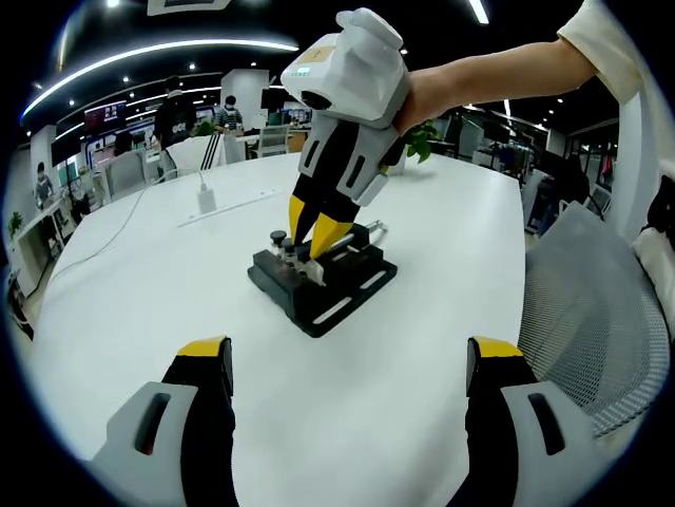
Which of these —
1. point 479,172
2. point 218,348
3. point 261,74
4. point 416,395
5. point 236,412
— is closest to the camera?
point 218,348

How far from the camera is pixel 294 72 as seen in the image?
104mm

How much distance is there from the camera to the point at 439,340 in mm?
198

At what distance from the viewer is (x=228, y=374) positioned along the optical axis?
8.1 centimetres

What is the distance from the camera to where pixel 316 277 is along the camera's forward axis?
21.9cm

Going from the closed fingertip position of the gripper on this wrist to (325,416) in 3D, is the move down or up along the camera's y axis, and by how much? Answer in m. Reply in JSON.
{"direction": "down", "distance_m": 0.070}

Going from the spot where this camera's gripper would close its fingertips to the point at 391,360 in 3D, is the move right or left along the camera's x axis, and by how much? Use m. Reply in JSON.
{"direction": "right", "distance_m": 0.038}

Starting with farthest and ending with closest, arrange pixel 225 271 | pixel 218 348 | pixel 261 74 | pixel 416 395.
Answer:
pixel 261 74
pixel 225 271
pixel 416 395
pixel 218 348

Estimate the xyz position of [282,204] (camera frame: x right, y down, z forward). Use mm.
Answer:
(-145, -95, 489)

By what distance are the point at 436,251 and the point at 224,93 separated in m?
6.213

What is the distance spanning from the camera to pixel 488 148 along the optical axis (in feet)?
12.483

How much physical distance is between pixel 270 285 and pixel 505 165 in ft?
16.574

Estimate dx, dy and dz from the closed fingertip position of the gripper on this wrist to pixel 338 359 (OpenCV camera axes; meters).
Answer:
(-0.011, 0.041, 0.064)

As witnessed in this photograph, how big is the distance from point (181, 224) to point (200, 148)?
777 millimetres

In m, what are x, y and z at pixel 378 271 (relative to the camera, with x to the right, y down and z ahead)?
(0.043, 0.034, 0.292)

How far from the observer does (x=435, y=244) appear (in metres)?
0.366

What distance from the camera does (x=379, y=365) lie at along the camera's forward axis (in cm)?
17.5

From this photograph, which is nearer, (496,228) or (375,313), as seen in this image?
(375,313)

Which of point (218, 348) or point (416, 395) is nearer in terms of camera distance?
point (218, 348)

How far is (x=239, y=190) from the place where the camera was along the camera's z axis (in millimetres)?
576

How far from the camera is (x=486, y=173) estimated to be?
1255mm

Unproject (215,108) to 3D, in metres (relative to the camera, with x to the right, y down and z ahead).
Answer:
(-3.277, -3.467, 4.117)

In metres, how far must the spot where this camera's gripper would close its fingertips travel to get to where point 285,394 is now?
0.085

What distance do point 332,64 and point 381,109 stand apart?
44 mm

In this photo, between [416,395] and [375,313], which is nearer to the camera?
[416,395]

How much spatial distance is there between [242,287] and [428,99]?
0.277 m

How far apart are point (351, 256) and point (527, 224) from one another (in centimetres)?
302.9
